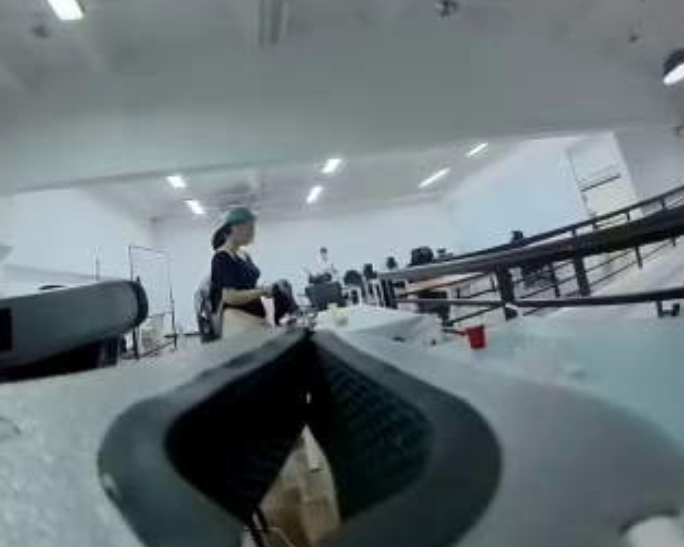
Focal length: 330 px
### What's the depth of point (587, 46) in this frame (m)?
4.18 meters.

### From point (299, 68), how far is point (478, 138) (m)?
2.24 meters.

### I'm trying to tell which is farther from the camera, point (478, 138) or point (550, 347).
Point (478, 138).

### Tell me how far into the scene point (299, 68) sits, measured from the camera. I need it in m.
2.99 meters.

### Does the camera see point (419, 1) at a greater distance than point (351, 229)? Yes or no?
No.

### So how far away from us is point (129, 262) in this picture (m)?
3.80 meters.

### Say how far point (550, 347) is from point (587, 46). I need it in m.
6.22 meters.

